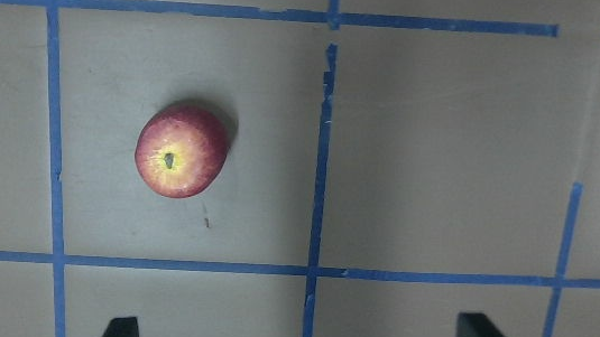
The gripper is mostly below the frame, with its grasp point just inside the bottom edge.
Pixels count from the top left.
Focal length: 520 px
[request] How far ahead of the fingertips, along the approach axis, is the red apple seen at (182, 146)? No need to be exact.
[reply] 25 cm.
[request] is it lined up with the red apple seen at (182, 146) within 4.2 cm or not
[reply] Nope.
